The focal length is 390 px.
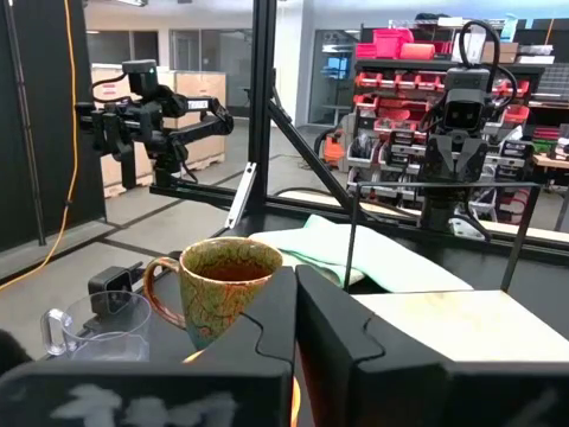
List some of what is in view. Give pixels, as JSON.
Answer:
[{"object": "brown mug", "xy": [224, 291]}]

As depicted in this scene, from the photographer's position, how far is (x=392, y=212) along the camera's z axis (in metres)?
0.838

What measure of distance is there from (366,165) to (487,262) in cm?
216.8

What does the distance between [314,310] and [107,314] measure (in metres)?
0.352

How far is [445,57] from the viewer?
2.637m

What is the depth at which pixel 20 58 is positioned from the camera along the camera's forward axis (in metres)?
2.263

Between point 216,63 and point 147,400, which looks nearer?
point 147,400

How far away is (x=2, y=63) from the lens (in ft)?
7.133

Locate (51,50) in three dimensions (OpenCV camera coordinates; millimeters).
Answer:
(-1553, -1088, 2438)

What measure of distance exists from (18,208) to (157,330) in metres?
2.597

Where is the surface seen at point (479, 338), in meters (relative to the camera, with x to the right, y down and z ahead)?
(0.186, 0.120, 0.381)

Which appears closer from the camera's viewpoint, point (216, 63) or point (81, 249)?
point (81, 249)

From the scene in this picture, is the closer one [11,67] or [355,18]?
[11,67]

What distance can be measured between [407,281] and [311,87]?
4658mm

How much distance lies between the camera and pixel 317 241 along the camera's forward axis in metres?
0.647

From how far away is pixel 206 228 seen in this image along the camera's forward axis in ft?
10.975

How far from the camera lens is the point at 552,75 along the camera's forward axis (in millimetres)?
3670

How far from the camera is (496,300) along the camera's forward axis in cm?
45.5
